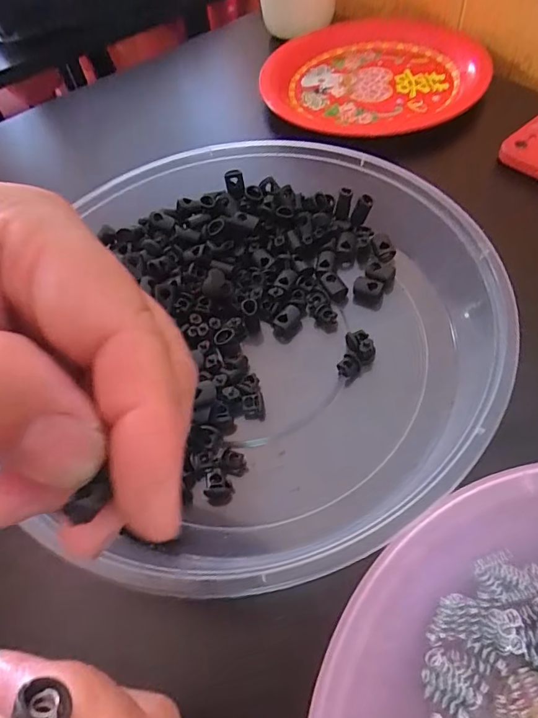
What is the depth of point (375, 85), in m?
0.34
